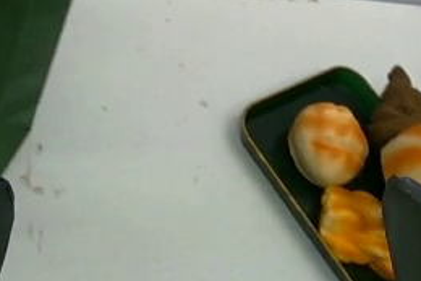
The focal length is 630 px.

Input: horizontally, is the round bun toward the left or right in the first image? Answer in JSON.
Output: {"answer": "right"}
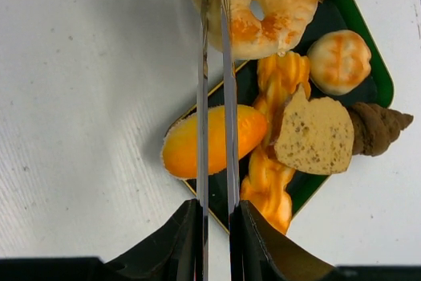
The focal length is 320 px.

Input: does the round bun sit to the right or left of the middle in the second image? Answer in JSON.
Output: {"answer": "right"}
